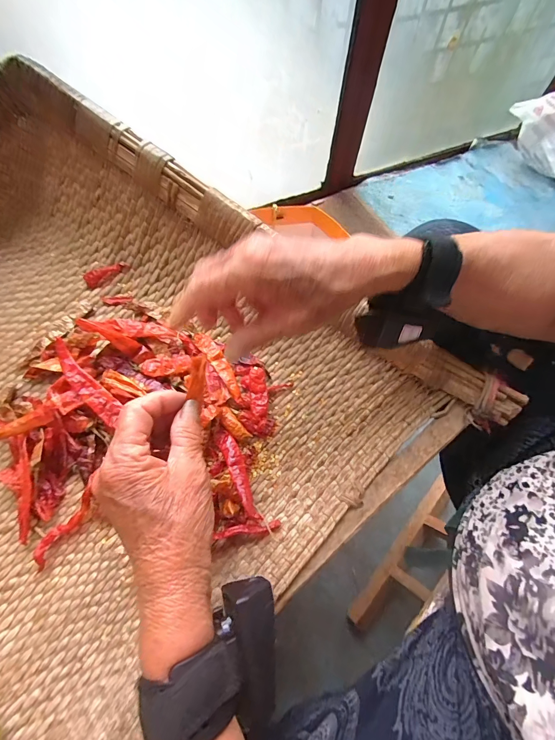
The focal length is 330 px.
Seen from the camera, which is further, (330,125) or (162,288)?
(330,125)

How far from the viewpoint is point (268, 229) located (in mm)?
339

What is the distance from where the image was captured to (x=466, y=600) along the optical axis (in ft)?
0.927

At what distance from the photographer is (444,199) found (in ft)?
3.399

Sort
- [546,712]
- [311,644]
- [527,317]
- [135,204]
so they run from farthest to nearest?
[311,644], [135,204], [527,317], [546,712]

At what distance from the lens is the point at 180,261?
388 mm

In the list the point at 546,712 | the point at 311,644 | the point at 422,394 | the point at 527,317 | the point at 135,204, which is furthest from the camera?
the point at 311,644

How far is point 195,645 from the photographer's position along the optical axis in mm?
173

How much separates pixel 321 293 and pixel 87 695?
33.9 centimetres

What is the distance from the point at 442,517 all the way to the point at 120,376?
605mm

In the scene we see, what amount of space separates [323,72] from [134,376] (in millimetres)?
907

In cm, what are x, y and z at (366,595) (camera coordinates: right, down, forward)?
(15.6, 39.7, 58.4)

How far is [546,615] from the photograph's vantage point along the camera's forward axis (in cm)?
20.5

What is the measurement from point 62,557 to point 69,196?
415mm

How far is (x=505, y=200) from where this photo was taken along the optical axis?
3.400 ft

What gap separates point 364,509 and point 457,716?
0.160 m

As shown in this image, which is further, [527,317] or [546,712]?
[527,317]

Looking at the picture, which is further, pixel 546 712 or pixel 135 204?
pixel 135 204

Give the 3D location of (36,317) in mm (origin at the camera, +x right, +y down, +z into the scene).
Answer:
(-284, -62, 391)

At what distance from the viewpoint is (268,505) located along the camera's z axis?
300 mm

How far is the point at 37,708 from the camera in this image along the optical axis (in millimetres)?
246

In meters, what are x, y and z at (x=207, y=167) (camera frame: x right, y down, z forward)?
(-0.195, -0.566, 0.928)

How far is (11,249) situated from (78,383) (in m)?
0.266
